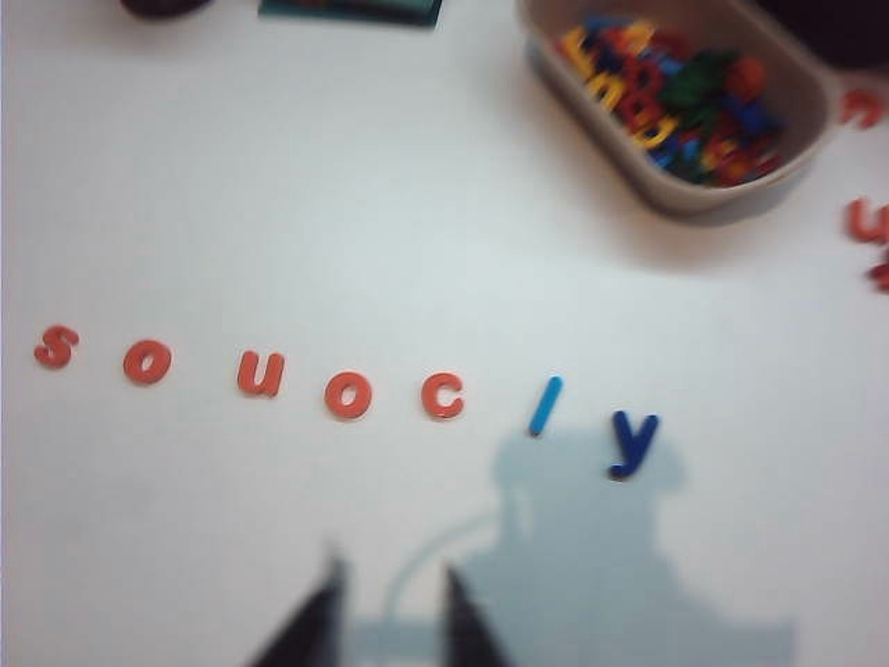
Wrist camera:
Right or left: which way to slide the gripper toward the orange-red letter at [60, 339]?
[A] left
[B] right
[A]
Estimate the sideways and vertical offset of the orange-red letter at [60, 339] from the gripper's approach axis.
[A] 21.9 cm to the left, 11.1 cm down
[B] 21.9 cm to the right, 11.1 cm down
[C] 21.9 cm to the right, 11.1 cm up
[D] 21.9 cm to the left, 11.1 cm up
[A]
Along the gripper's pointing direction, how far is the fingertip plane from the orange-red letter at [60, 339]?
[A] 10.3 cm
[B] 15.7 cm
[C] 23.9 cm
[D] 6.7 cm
[C]
